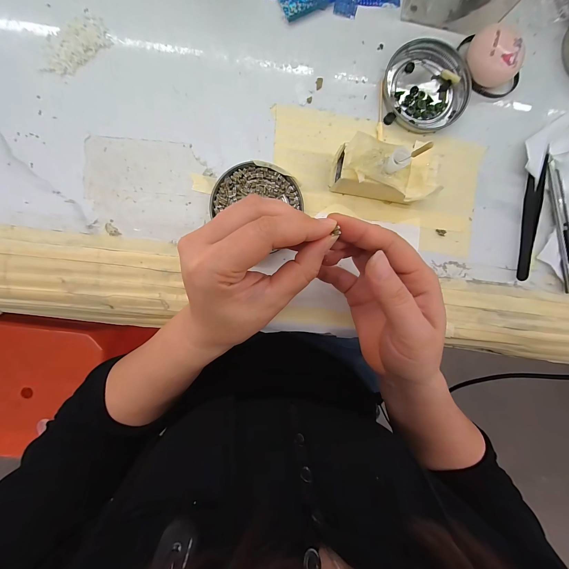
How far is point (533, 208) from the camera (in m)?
0.236
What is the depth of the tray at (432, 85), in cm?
23.4
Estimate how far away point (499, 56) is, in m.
0.216
